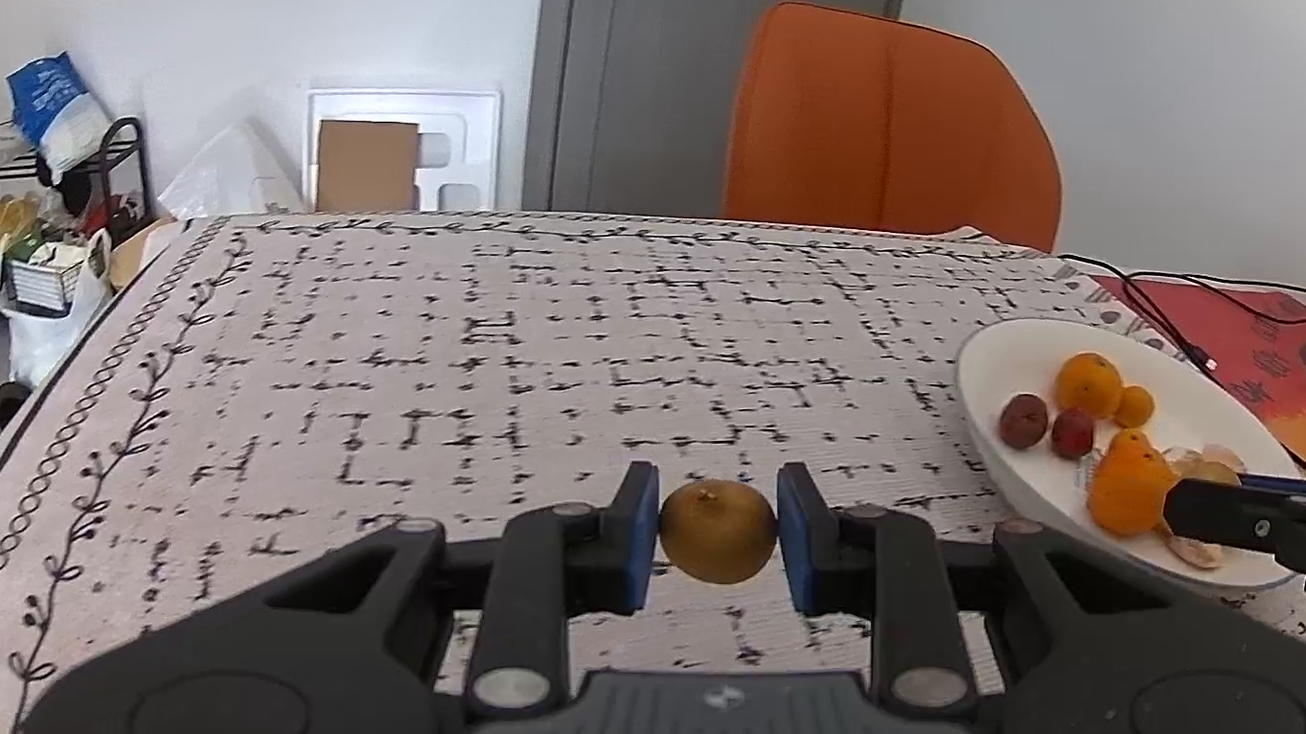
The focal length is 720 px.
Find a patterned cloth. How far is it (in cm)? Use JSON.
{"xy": [300, 381], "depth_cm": 27.2}
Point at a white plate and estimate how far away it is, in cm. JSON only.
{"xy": [1014, 355], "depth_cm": 35.3}
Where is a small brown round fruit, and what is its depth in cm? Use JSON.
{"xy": [1024, 421], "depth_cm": 31.1}
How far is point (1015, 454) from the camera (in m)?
0.31
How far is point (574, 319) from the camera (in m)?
0.36
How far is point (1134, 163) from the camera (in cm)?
102.7
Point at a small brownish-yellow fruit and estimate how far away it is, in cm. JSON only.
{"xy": [716, 524], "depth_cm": 12.4}
